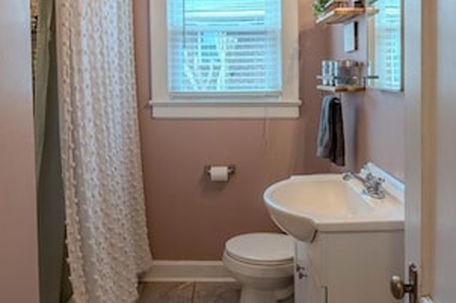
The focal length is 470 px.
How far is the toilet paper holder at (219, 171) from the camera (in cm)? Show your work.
Endpoints: (203, 172), (235, 172)
Actual size ~ 20.0 cm
Size in the image = 235 - 203 = 32 px
Depth = focal length * actual size / size in the image = 470 * 20.0 / 32 = 293.8 cm
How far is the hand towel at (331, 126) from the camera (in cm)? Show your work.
Endpoints: (331, 95), (331, 163)
Actual size ~ 35.3 cm
Size in the image = 163 - 95 = 68 px
Depth = focal length * actual size / size in the image = 470 * 35.3 / 68 = 244.0 cm
